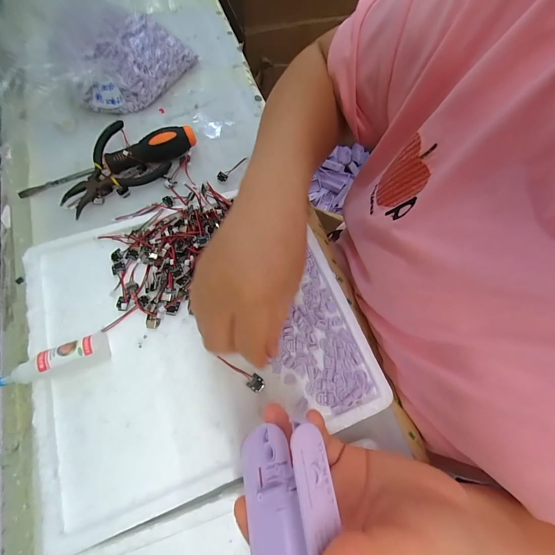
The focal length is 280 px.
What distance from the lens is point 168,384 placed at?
23.8 centimetres

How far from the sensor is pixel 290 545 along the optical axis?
152 mm

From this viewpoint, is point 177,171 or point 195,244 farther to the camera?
point 177,171

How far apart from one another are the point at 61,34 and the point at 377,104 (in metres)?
0.364

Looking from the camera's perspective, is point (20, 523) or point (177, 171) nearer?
point (20, 523)

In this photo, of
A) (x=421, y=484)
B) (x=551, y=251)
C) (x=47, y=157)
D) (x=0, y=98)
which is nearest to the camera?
(x=551, y=251)

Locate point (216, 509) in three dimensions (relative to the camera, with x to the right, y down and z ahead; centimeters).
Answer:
(-4.4, 17.0, 20.8)

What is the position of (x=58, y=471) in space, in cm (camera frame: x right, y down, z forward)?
(-16.5, 14.6, 21.4)

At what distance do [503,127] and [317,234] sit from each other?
18.8 cm

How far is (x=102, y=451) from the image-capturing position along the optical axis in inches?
8.71

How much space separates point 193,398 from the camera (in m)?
0.236

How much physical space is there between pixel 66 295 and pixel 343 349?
0.263 m

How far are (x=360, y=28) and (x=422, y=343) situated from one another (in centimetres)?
25.7

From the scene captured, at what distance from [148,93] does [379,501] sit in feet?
1.551

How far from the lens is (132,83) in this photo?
0.352 meters

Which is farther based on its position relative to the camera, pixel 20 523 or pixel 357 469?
pixel 20 523

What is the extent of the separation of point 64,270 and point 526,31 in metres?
0.377

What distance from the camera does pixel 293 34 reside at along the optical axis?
0.906 m

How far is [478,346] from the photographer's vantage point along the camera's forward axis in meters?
0.162

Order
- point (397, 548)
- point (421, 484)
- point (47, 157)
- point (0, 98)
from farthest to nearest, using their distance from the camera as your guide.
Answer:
1. point (47, 157)
2. point (0, 98)
3. point (421, 484)
4. point (397, 548)

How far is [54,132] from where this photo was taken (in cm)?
34.3

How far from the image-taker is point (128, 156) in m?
0.324

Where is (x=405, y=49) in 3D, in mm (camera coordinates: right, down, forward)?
(92, -165, 205)
